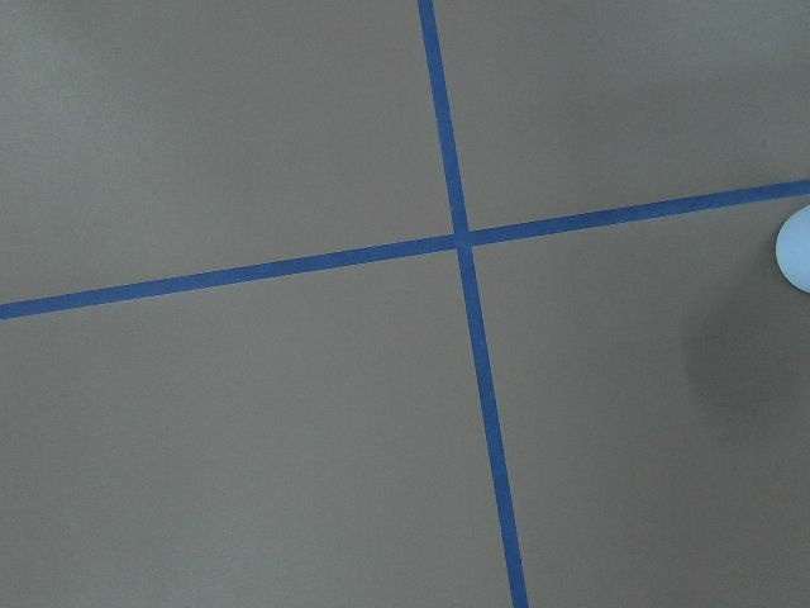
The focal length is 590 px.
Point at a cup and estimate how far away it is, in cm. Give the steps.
Pixel: (797, 248)
Edge pixels: (792, 214), (792, 285)
Size in pixels = 285 - 214 = 71 px
Real size: about 4.5 cm
Distance = focal length * real size / size in pixels = 590 * 4.5 / 71 = 37.4 cm
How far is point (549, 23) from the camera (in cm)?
39.2
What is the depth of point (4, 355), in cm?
39.3
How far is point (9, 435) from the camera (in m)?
0.392
